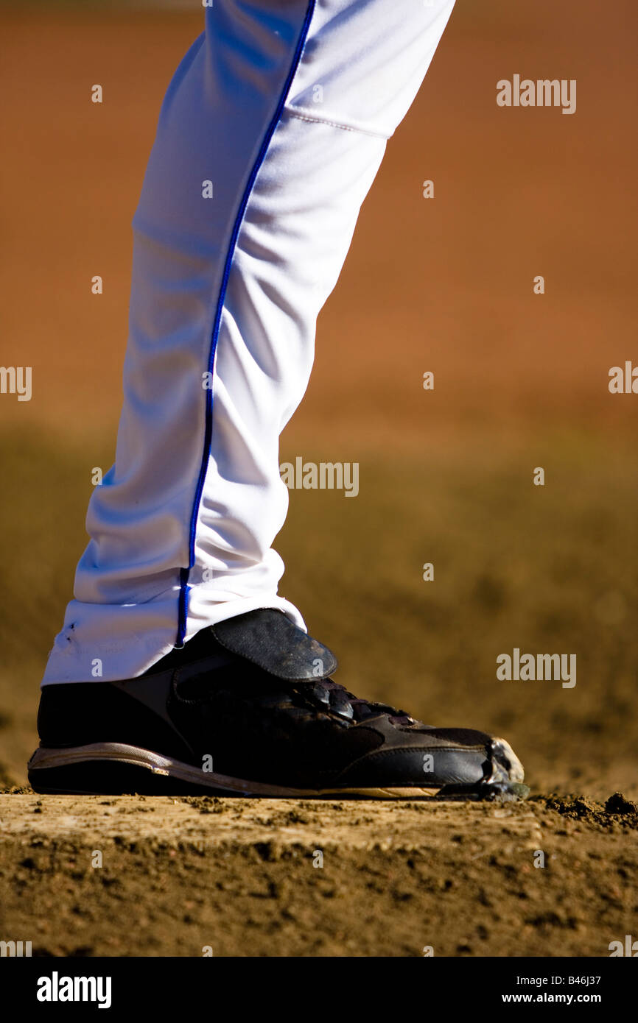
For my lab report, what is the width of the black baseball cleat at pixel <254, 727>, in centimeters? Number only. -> 11.5
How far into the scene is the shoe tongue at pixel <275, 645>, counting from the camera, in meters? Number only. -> 1.047
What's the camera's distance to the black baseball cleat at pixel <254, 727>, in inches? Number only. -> 40.7
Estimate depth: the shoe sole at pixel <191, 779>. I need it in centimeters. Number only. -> 105.1
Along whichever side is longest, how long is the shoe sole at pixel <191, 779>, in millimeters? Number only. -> 310
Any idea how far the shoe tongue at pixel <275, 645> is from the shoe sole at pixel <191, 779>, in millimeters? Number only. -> 99
